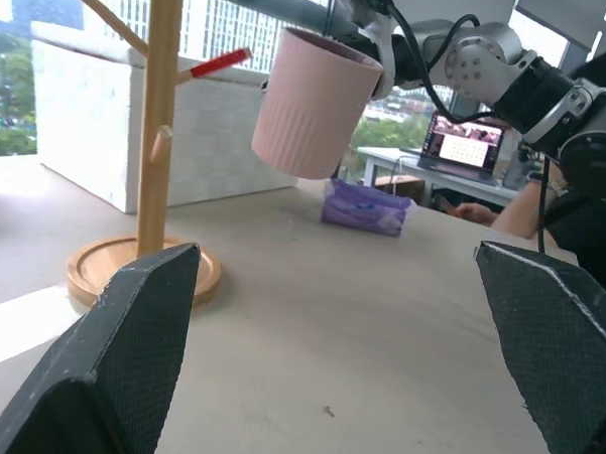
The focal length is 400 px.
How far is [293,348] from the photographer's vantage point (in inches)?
11.01

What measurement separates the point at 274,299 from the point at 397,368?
116 millimetres

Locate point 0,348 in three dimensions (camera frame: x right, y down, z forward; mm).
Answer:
(-176, 71, 227)

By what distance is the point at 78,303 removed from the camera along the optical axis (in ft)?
0.922

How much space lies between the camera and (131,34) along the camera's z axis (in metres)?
0.249

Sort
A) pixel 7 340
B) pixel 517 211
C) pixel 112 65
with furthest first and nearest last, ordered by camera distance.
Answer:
pixel 517 211
pixel 112 65
pixel 7 340

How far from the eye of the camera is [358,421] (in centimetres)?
22.8

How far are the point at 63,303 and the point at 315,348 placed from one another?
0.182 m

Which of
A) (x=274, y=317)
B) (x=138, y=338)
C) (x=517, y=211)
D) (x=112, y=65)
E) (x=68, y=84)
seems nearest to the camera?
(x=138, y=338)

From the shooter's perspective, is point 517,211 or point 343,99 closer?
point 343,99

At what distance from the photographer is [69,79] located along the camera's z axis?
45.7cm

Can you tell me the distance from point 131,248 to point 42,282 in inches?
2.98

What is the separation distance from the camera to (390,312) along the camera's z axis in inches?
13.76

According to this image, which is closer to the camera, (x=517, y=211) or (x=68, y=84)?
(x=68, y=84)

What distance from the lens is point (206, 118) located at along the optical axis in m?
0.478

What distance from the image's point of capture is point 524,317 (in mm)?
77

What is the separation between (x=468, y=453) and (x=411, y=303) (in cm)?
16.2

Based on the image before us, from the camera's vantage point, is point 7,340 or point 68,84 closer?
point 7,340

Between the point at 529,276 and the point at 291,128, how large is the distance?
28.9cm

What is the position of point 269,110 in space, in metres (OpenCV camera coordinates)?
(-0.030, -0.105, 0.356)

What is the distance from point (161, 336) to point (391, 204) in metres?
0.491

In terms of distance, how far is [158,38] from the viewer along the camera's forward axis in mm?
255

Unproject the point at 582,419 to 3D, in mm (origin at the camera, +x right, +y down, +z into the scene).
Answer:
(43, 30, 60)
